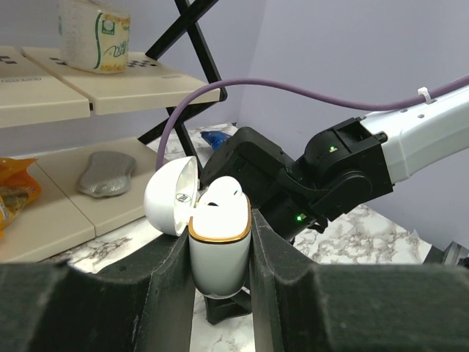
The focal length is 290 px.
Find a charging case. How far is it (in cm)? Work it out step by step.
Location: (218, 220)
Edge pixels: (165, 163), (245, 274)
Apparent size = sqrt((245 - 165)**2 + (274 - 163)**2) = 137 px
Physical size ~ 4.9 cm
Distance = focal length * physical size / apparent size = 290 * 4.9 / 137 = 10.4 cm
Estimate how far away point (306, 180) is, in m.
0.286
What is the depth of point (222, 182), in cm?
12.3
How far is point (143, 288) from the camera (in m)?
0.056
